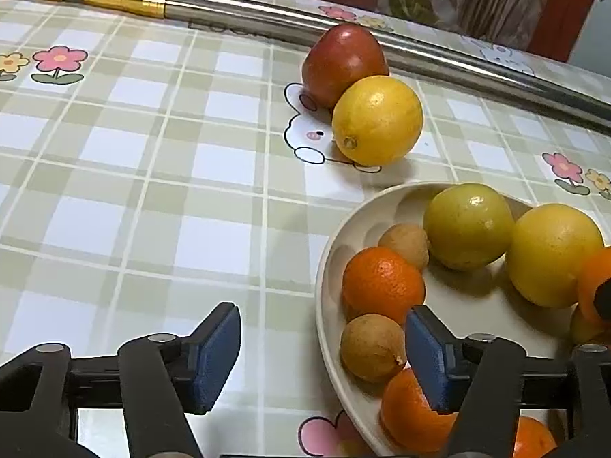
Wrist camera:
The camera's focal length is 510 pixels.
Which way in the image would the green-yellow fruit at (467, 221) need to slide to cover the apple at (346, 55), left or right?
left

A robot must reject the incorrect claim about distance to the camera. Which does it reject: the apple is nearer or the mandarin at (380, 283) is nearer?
the apple is nearer

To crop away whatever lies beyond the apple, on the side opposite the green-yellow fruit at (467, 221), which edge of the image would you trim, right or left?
left

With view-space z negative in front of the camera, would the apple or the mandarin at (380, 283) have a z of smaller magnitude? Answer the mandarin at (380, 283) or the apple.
the mandarin

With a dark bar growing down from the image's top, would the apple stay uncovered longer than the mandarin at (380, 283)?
no

